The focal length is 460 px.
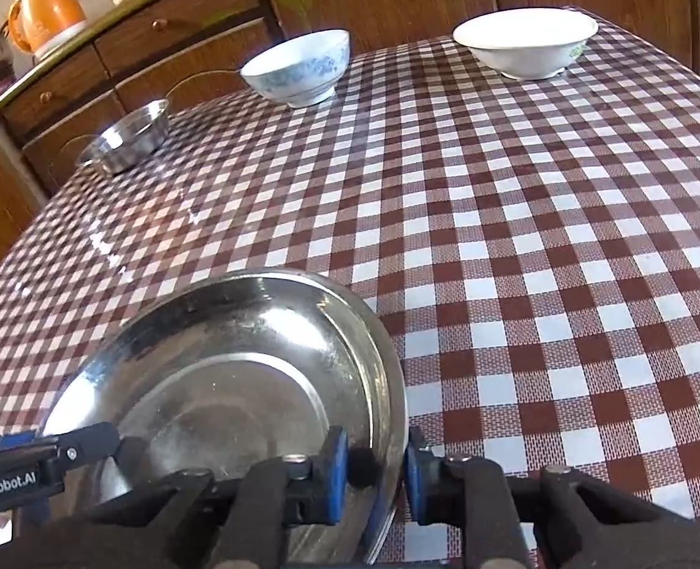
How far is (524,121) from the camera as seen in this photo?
0.334 m

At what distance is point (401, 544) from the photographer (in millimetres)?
139

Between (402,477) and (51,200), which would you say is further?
(51,200)

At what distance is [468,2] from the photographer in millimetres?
631

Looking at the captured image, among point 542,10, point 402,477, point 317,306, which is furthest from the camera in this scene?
point 542,10

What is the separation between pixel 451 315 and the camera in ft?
0.687

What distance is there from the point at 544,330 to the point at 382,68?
1.417 feet

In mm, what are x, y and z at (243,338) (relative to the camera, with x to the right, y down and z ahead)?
(-48, 23, 200)

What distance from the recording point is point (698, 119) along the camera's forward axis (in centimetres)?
26.6

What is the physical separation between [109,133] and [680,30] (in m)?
0.975

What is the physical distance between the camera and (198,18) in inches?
28.00

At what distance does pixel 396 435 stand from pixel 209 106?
654 millimetres

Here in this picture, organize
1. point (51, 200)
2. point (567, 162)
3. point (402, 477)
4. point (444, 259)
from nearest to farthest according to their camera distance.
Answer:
point (402, 477)
point (444, 259)
point (567, 162)
point (51, 200)

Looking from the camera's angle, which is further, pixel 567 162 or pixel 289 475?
pixel 567 162

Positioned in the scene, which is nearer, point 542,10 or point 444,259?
point 444,259

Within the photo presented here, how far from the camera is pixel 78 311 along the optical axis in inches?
13.58

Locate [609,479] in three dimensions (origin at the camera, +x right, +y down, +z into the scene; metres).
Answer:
(0.092, 0.067, 0.132)

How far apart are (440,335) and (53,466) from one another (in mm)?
183

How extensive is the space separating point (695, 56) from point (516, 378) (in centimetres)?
84.1

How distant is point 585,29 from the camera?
0.355 m

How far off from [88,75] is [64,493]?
94.8 centimetres

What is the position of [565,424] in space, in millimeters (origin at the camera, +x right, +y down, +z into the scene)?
(82, 52, 154)

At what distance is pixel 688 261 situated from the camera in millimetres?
186
